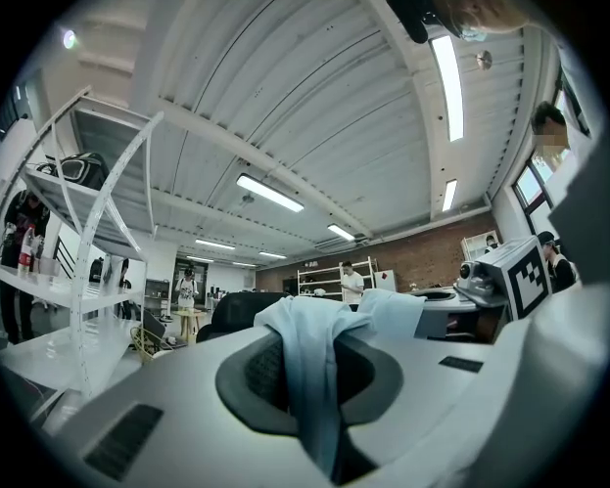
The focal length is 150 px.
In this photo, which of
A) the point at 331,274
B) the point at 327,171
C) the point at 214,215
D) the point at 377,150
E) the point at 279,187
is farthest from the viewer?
the point at 331,274

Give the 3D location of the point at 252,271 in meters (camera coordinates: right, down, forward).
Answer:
(-2.303, 1.202, 6.178)

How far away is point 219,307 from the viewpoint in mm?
519

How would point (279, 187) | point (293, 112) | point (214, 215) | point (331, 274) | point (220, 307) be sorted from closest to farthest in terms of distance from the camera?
point (220, 307) < point (293, 112) < point (279, 187) < point (214, 215) < point (331, 274)

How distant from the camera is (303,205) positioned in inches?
98.42

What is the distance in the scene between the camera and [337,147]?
1.770m

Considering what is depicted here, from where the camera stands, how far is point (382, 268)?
435.1 centimetres

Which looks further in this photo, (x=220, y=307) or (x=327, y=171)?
(x=327, y=171)

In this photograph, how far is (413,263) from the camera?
3.806m

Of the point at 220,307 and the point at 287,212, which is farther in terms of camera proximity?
the point at 287,212

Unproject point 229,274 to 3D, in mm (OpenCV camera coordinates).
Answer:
(-3097, 1258, 5627)

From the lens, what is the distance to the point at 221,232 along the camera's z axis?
4247mm

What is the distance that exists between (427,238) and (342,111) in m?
4.219

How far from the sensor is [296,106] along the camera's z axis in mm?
1226

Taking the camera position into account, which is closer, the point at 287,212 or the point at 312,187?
the point at 312,187

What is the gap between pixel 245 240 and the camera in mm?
4984

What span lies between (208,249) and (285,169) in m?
4.859

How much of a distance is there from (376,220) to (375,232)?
832mm

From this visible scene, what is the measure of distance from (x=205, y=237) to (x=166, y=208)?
1.887m

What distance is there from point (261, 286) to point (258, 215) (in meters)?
3.616

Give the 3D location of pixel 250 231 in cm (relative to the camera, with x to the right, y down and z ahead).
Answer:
(-164.5, -38.2, 426.4)

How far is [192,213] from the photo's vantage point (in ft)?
10.078

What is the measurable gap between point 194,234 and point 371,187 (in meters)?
5.242
